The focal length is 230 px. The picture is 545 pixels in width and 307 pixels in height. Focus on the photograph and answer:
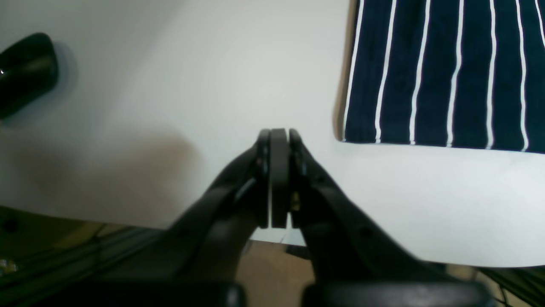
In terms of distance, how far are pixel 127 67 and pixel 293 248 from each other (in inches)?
8.70

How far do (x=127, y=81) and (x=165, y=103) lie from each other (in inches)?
1.80

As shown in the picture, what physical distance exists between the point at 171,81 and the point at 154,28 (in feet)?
0.18

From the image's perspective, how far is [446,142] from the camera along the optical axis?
170 mm

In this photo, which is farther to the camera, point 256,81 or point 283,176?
point 256,81

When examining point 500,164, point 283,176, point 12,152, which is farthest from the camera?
point 12,152

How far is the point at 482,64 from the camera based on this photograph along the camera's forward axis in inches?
6.64

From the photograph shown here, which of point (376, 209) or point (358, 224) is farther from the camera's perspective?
point (376, 209)

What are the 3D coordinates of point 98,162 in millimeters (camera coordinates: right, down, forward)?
(-167, 6, 215)

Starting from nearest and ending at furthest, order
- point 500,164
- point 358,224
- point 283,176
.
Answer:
point 358,224
point 283,176
point 500,164

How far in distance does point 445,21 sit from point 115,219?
32.1 centimetres

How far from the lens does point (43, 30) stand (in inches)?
9.14

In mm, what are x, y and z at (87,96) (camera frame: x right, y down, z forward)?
(-182, -57, 221)

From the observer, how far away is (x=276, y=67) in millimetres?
191

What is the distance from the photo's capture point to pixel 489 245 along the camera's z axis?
0.16m

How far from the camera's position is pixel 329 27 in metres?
0.19

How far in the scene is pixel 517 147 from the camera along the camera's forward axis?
0.16 meters

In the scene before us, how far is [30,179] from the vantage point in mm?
227

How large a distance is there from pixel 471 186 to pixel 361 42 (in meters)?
0.14

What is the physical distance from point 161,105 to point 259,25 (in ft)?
0.36

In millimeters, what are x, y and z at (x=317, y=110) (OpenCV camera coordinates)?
(32, -36, 185)

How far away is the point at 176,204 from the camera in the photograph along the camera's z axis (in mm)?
200

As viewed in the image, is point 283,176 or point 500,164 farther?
point 500,164
